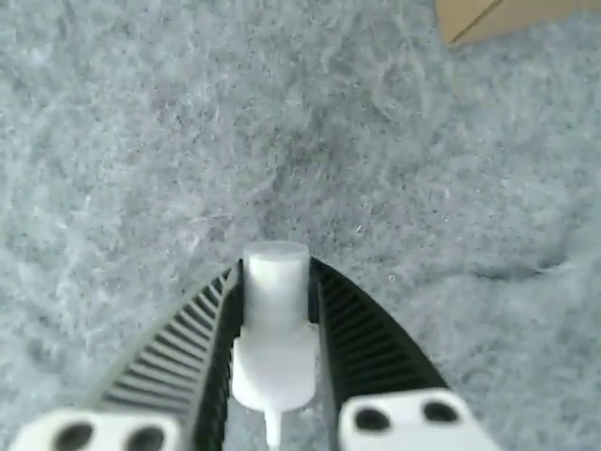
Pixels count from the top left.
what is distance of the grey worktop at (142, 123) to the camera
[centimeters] That's 16.8 centimeters.
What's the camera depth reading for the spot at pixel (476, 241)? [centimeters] The depth is 16.9 centimeters.
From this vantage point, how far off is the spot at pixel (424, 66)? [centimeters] I'd estimate 16.3 centimeters.
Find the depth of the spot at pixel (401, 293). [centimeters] It's roughly 17.1 centimeters from the lens.
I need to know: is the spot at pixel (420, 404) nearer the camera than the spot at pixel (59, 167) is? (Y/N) Y
